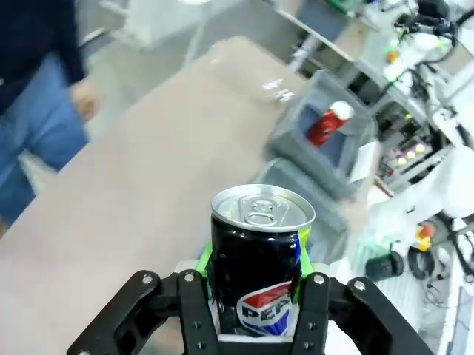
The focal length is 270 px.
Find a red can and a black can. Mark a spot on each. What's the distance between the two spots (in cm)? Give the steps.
Red can: pixel (335, 118), depth ~ 57.5 cm
Black can: pixel (257, 220), depth ~ 13.2 cm
Offset across the image ~ 26.9 cm
Depth offset = 57.5 - 13.2 = 44.3 cm
Distance = sqrt(offset across the image**2 + depth offset**2) = sqrt(26.9**2 + 44.3**2) = 51.8 cm
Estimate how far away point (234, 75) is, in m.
0.687
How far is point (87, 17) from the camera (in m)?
1.665
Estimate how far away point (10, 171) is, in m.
0.463
